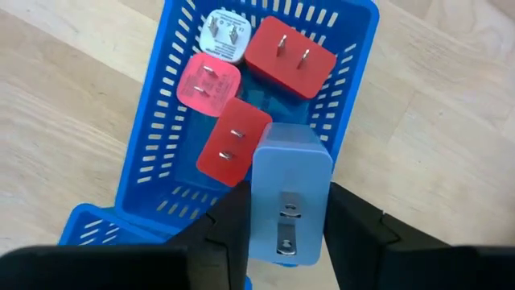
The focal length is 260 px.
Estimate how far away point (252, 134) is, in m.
0.155
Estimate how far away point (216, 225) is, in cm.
6.7
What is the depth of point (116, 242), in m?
0.198
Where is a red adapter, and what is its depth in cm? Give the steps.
Position in the image: (285, 56)
Edges: (252, 37), (324, 81)
Apparent span = √((324 - 252)² + (81 - 37)²) = 84 px
True span ≈ 4.5 cm
Distance = focal length · true span / apparent span = 260 · 4.5 / 84 = 13.9 cm
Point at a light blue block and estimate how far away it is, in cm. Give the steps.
Position in the image: (292, 165)
Edges: (252, 190), (327, 197)
Apparent span = √((327 - 252)² + (197 - 190)²) = 75 px
True span ≈ 2.6 cm
Distance = focal length · true span / apparent span = 260 · 2.6 / 75 = 9.0 cm
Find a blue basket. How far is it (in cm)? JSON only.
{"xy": [166, 192], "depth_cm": 17.6}
